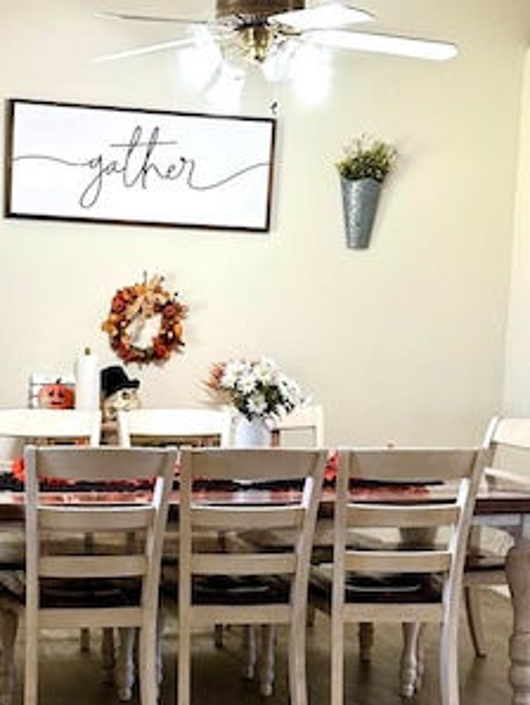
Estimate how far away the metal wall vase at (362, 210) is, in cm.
598.0
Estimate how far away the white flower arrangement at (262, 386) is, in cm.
473.4
